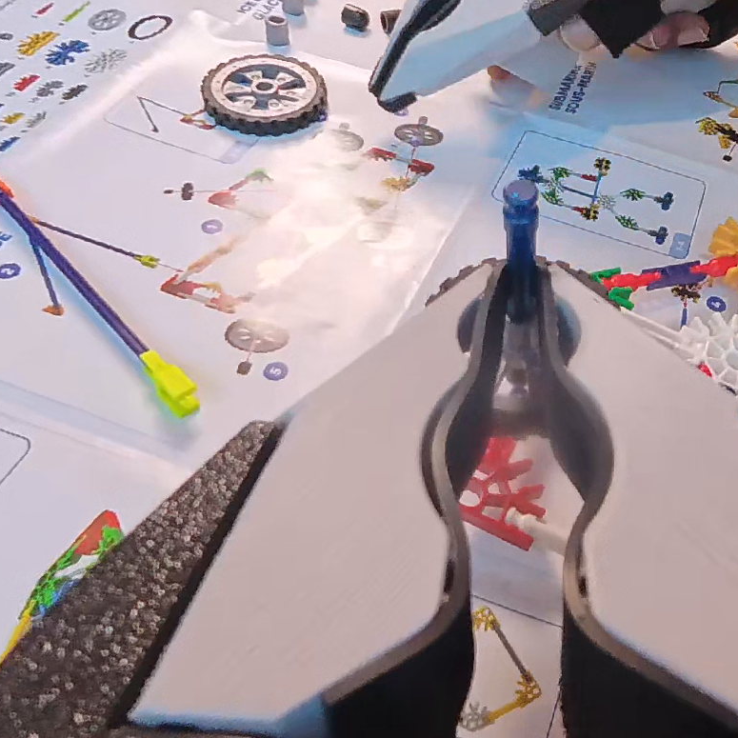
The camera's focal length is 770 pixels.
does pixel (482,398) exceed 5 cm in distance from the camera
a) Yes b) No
a) Yes
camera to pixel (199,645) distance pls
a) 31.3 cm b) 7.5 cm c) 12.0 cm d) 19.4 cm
b) 7.5 cm
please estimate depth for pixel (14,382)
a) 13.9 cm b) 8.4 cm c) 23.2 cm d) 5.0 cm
c) 23.2 cm
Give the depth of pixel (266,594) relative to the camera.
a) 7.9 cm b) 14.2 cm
a) 7.9 cm
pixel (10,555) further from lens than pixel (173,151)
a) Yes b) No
b) No
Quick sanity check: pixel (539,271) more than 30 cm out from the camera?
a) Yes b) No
b) No
